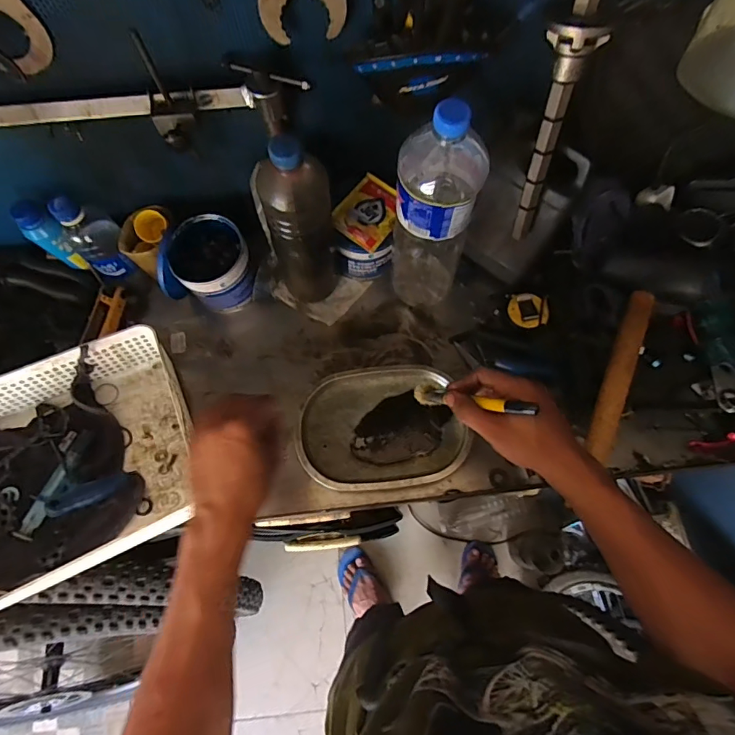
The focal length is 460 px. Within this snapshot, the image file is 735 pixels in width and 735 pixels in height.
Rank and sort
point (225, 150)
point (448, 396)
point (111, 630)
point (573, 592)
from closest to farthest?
point (448, 396)
point (225, 150)
point (111, 630)
point (573, 592)

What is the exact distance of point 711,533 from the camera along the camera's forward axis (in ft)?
3.00

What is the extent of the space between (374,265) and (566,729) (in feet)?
1.72

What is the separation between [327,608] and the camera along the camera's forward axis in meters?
1.29

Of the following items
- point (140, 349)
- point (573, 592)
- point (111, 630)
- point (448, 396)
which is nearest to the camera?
point (448, 396)

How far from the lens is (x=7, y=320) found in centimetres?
64.9

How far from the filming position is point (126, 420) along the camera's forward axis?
611 millimetres

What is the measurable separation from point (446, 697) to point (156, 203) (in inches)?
24.48

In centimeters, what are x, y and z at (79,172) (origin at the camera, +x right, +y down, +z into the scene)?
(-34.2, -23.1, 54.6)

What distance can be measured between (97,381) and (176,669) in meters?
0.41

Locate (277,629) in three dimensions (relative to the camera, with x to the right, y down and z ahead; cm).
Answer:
(-25.7, 74.5, 131.2)

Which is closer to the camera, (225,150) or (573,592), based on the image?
(225,150)

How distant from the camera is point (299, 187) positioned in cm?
45.7

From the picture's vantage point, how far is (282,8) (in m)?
0.41

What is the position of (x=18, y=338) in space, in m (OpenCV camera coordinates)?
(-0.485, -0.040, 0.641)

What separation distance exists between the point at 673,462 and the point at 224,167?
0.67 meters

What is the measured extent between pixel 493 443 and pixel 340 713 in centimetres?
35.1

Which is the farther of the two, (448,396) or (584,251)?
(584,251)

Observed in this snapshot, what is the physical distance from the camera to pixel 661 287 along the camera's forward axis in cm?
56.3

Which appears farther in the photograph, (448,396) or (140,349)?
(140,349)

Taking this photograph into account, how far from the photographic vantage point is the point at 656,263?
563 mm

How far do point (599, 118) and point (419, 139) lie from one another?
0.24 m

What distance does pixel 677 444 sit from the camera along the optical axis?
586mm
